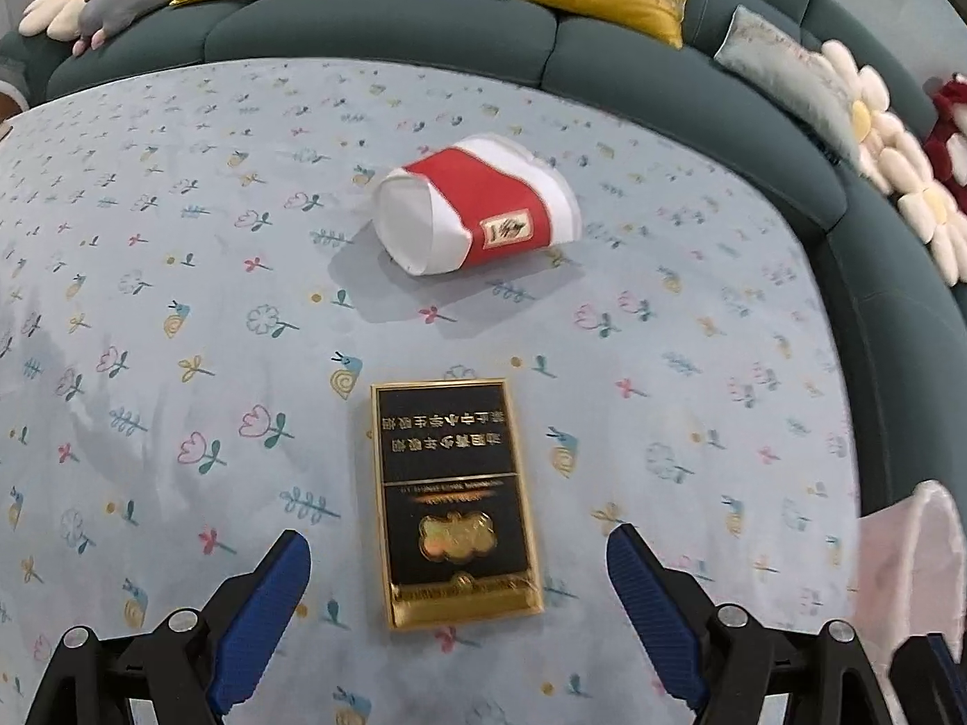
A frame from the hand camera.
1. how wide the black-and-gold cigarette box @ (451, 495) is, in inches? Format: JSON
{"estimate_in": 2.1}
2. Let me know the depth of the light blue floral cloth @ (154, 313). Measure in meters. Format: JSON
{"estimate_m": 0.174}
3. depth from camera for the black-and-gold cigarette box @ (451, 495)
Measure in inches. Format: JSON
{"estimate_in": 5.9}
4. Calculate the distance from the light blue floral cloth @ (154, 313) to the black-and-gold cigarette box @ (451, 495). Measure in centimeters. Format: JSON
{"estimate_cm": 17.3}
